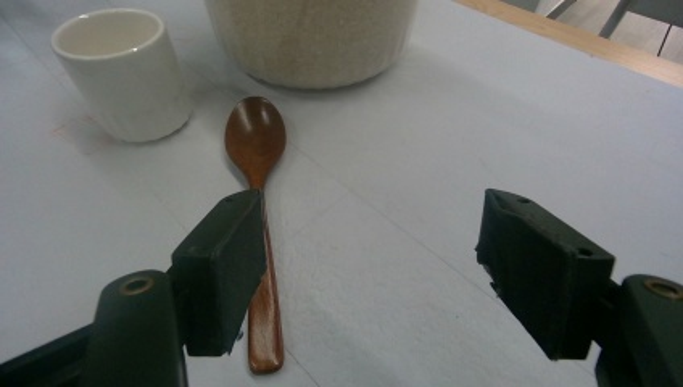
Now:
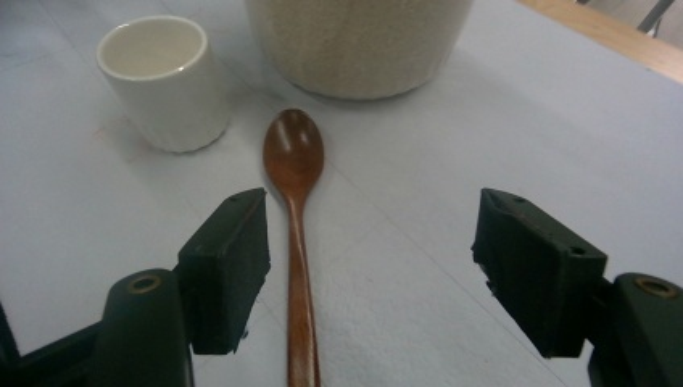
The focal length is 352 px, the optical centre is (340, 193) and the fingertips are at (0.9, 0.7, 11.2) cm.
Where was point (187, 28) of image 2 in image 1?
[145, 18]
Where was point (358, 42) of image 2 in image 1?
[311, 24]
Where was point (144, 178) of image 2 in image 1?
[104, 169]
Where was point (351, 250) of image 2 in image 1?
[315, 222]
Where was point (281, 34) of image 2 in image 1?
[238, 23]
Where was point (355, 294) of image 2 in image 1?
[319, 262]
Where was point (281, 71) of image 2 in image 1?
[242, 66]
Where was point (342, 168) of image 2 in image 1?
[305, 149]
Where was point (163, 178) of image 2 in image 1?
[125, 169]
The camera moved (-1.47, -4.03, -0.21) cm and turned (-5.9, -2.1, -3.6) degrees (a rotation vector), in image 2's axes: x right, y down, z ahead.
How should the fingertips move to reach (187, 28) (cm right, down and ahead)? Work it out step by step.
Match in image 1: (145, 18)
Lens distortion: small
Without the rotation = (145, 18) rotated by (5.9, 2.1, 3.6) degrees = (163, -38)
Disparity in y = -38 − 28 = -66 px
Pixels from centre = -38 − 193 = -231 px
Depth = (focal length × move down − pixels from centre × move ahead) ÷ disparity = (352 × (-4.03) − (-231) × (-0.21)) ÷ (-66) = (-1418.56 − 48.51) ÷ (-66) = -1467.07 ÷ (-66) = 22.2 cm
Right of the camera ≈ -9.8 cm
Down from the camera ≈ -10.6 cm
From the fingertips = (right, down, depth) − fingertips = (-9.8, -10.6, 22.2) − (0.9, 0.7, 11.2) = (-10.7, -11.3, 11.0) cm
Between the fingers? no
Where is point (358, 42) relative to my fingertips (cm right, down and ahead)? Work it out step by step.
Match in image 1: (311, 24)
Lens distortion: small
Without the rotation = (311, 24) rotated by (5.9, 2.1, 3.6) degrees = (335, -24)
Disparity in y = -24 − 42 = -66 px
Pixels from centre = -24 − 193 = -217 px
Depth = (focal length × move down − pixels from centre × move ahead) ÷ disparity = (352 × (-4.03) − (-217) × (-0.21)) ÷ (-66) = (-1418.56 − 45.57) ÷ (-66) = -1464.13 ÷ (-66) = 22.2 cm
Right of the camera = (x − centre x) × depth ÷ focal length = (358 − 340) × 22.2 ÷ 352 = 1.1 cm
Down from the camera = (y − centre y) × depth ÷ focal length = (42 − 193) × 22.2 ÷ 352 = -9.5 cm
From the fingertips = (right, down, depth) − fingertips = (1.1, -9.5, 22.2) − (0.9, 0.7, 11.2) = (0.2, -10.2, 11.0) cm
Between the fingers? no
